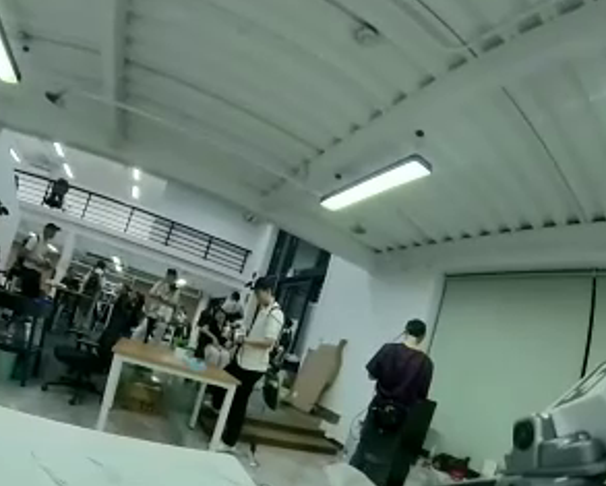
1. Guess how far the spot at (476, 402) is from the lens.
284.0 centimetres.
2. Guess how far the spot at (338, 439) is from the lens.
365.5 centimetres.
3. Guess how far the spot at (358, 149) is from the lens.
273.3 centimetres.
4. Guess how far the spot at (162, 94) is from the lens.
255.9 centimetres.
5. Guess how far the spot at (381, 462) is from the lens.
209.3 centimetres.
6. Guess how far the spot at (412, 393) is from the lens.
221.8 centimetres.
